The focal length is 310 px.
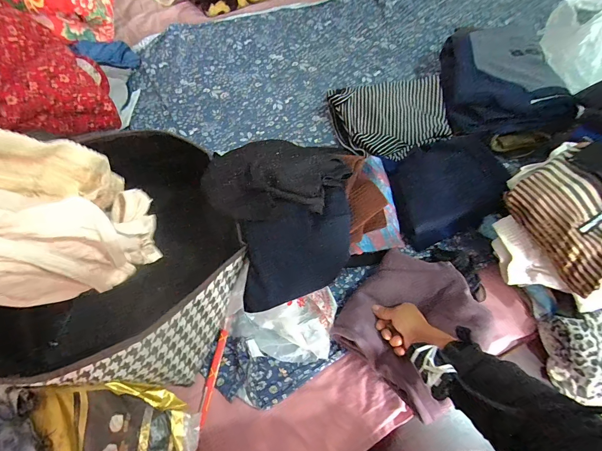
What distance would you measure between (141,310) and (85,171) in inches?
19.36

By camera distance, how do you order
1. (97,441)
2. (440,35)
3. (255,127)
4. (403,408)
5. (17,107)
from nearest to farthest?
(97,441) → (403,408) → (17,107) → (255,127) → (440,35)

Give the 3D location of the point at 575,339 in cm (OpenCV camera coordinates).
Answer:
(47.4, 19.7, 52.9)

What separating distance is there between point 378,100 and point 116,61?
74.3 cm

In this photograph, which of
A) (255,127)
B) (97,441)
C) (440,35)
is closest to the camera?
(97,441)

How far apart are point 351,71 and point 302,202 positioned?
0.649 meters

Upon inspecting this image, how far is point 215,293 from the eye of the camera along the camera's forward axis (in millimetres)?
463

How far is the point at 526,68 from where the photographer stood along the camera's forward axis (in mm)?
761

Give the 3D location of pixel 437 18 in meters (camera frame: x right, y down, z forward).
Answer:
(0.480, -0.726, 1.086)

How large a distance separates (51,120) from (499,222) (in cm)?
91.8

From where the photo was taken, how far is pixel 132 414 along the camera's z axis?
0.400 meters

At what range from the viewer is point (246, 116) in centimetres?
86.3

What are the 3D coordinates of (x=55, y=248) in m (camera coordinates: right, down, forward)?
(-0.146, 0.014, 0.183)

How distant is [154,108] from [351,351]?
80.1cm

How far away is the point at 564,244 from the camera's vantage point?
1.645ft

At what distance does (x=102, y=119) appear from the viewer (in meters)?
0.700

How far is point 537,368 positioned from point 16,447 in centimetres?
82.2

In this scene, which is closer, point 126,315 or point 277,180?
point 277,180

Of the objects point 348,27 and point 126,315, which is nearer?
point 126,315

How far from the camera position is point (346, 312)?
55.0cm

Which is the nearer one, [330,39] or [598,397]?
[598,397]

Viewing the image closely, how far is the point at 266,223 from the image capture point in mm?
479

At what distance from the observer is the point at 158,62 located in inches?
37.17
